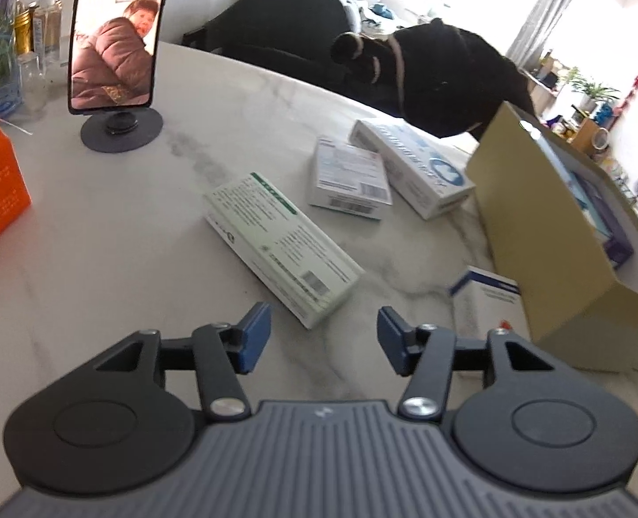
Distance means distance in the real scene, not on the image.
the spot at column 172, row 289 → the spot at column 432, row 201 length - 234 mm
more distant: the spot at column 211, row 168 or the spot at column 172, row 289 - The spot at column 211, row 168
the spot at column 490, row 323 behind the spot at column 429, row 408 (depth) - 148 mm
